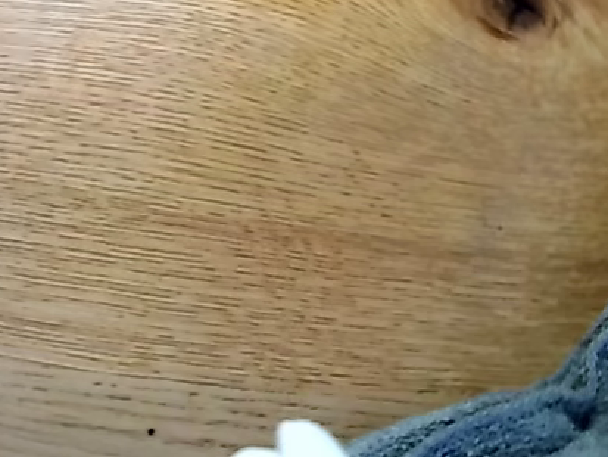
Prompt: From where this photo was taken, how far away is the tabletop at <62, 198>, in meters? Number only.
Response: 0.138

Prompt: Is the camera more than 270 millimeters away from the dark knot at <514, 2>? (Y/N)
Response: N

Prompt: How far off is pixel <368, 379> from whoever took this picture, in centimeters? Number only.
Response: 14.3

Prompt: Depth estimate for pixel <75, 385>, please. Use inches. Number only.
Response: 5.2

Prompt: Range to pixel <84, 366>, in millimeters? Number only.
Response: 134

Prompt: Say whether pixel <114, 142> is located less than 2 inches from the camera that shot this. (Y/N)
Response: N

